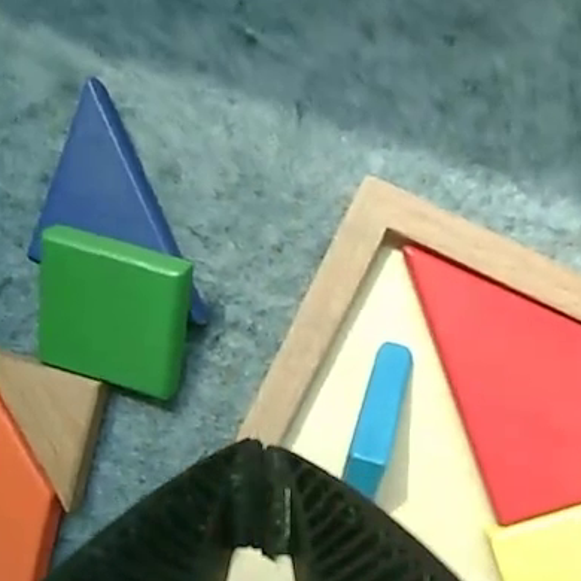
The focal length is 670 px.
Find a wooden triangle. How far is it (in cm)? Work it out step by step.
Pixel: (54, 414)
Endpoints: (20, 431), (101, 384)
Span in pixels = √((101 - 20)² + (431 - 384)²) = 94 px
True span ≈ 2.4 cm
Depth = focal length · true span / span in pixels = 670 · 2.4 / 94 = 17.1 cm
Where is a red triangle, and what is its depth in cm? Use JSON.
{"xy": [559, 380], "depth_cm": 15.1}
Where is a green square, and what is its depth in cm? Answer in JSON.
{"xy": [113, 312], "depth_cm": 15.6}
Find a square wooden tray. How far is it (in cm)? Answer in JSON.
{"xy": [306, 319], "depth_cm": 15.8}
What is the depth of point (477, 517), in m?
0.16
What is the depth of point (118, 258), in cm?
15.1
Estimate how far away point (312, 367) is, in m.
0.16
